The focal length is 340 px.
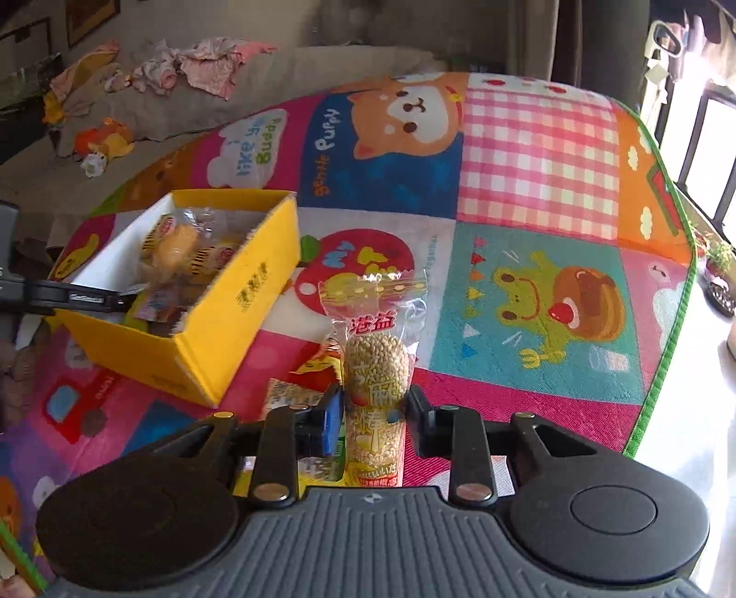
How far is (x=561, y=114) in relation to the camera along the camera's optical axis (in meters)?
0.32

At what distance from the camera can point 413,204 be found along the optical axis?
383 millimetres

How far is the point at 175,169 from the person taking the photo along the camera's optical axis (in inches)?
17.98

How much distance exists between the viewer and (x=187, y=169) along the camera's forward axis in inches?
17.72

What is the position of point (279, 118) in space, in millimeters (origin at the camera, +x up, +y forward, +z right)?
(273, 419, -133)

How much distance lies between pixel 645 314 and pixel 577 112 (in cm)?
25.5

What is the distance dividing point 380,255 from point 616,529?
1.095 feet

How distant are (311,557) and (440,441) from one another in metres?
0.06

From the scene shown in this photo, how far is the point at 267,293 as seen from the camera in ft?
0.96

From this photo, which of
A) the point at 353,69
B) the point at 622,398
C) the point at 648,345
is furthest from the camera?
the point at 353,69

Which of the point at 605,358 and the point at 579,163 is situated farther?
the point at 579,163

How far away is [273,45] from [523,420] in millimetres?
1377

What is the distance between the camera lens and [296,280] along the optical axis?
1.093ft

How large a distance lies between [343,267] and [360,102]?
0.23 metres

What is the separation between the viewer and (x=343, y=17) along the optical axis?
2.749 feet

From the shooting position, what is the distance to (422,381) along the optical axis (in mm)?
252

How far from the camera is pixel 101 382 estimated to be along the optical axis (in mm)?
236

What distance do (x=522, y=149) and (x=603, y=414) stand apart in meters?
0.29

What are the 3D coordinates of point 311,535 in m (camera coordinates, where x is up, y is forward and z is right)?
(-0.036, 0.046, -0.010)

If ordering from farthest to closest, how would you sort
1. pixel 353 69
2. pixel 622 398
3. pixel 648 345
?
1. pixel 353 69
2. pixel 648 345
3. pixel 622 398

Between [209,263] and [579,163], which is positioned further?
[579,163]

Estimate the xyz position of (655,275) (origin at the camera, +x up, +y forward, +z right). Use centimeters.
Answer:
(4.1, 29.6, 32.3)

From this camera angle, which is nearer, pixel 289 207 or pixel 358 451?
pixel 358 451
